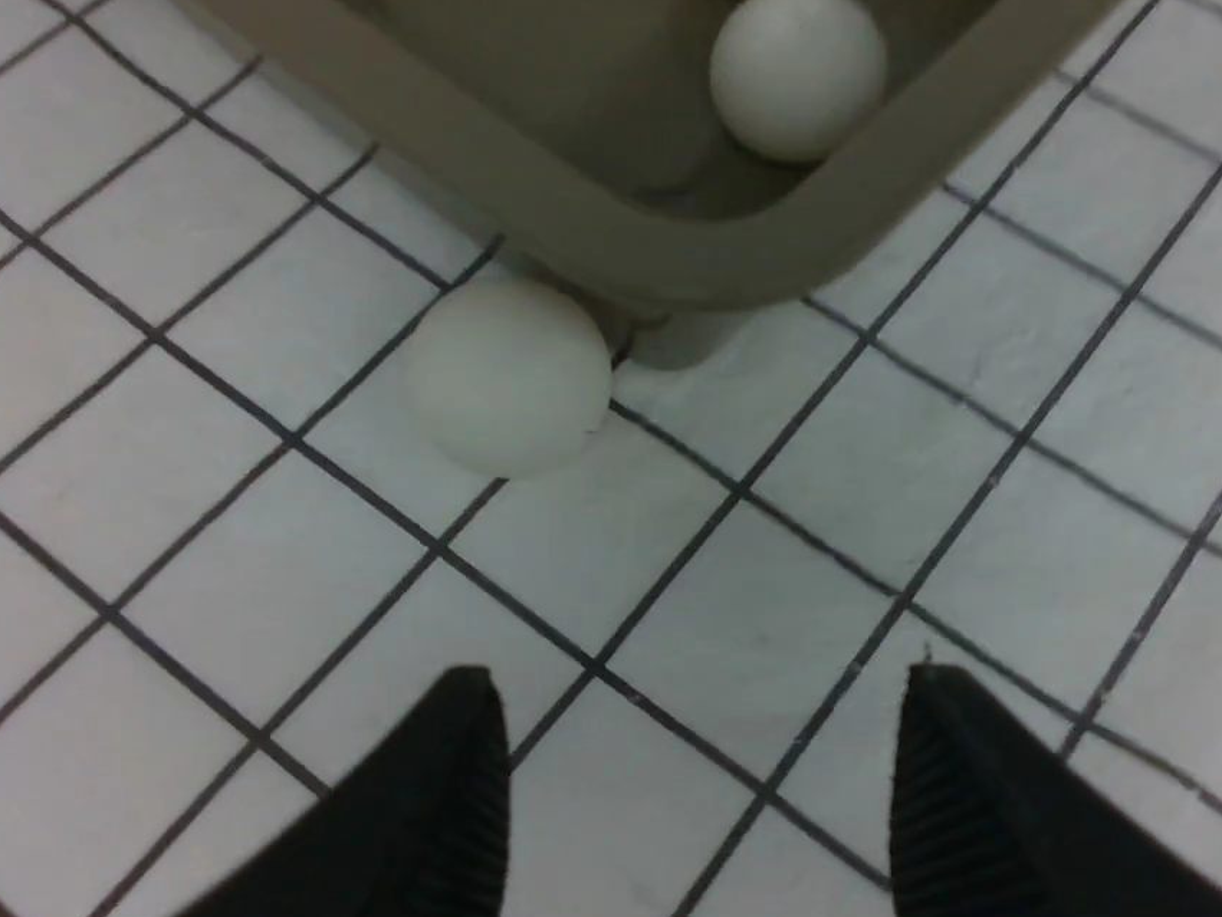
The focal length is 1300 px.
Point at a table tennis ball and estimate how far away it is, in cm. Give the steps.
Pixel: (797, 55)
Edge pixels: (731, 133), (860, 4)
Span in the image = sqrt((860 - 731)^2 + (133 - 4)^2) = 182 px
True span ≈ 4.0 cm
Distance from the camera = focal length * true span / span in the image = 1300 * 4.0 / 182 = 28.6 cm
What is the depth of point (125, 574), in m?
0.26
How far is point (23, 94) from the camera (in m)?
0.31
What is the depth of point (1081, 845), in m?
0.09
